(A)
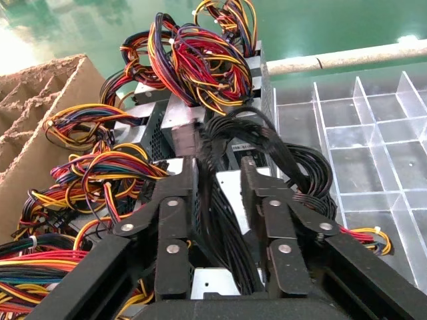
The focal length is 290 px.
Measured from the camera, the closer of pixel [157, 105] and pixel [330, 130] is pixel [157, 105].
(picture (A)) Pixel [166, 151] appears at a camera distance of 43.7 cm.
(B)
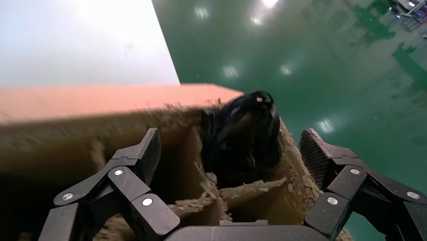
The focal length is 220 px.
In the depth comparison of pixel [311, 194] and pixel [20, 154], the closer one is pixel [20, 154].
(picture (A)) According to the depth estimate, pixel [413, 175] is 44.2 cm from the camera.
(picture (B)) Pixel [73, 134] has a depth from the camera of 18.0 cm.
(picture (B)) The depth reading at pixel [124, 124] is 19.9 cm.
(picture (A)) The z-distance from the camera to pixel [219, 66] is 41.1 cm.
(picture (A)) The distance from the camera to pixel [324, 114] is 56.6 cm.
